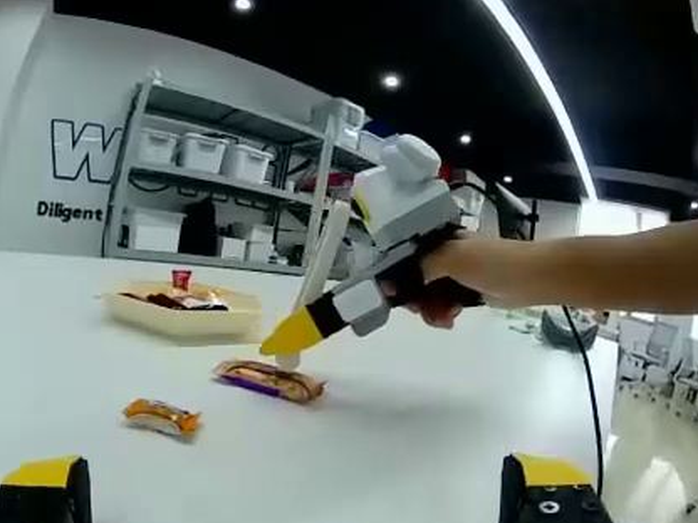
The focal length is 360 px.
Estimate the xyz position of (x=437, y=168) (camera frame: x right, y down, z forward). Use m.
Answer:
(0.071, -0.074, 0.269)

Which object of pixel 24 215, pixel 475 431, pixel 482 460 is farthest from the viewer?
pixel 24 215

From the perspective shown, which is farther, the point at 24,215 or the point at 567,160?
the point at 567,160

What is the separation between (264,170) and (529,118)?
3.218 meters

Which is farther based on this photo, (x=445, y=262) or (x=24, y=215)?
(x=24, y=215)

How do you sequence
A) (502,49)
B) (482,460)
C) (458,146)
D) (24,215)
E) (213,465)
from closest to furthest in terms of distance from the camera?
1. (213,465)
2. (482,460)
3. (24,215)
4. (502,49)
5. (458,146)

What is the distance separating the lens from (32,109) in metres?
1.643

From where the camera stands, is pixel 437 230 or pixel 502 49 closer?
pixel 437 230

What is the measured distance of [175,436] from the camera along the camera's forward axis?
16.7 centimetres

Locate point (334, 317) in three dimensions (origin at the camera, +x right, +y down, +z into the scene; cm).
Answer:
(-1.0, 3.9, 24.7)

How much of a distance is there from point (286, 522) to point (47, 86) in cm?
306.1

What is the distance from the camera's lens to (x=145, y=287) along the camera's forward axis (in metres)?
0.444

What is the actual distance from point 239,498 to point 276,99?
3.491m

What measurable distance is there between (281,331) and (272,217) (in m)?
2.984

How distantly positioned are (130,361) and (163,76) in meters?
2.971

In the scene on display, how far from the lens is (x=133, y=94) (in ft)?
7.250

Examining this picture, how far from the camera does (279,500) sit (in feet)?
0.451

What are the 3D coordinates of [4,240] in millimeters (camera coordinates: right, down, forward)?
(-2411, -261, 1625)

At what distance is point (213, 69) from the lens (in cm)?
265.4

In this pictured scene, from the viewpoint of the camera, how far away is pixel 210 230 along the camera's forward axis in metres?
2.607

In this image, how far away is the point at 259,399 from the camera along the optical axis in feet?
0.811

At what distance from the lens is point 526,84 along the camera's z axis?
301.7cm

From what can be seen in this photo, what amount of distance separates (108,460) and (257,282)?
2.950ft
